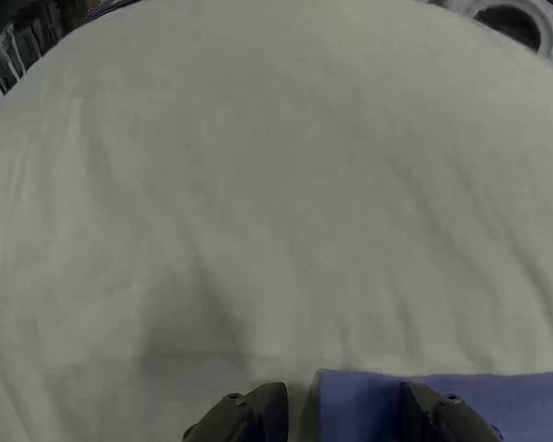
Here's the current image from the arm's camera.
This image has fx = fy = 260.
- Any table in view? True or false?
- True.
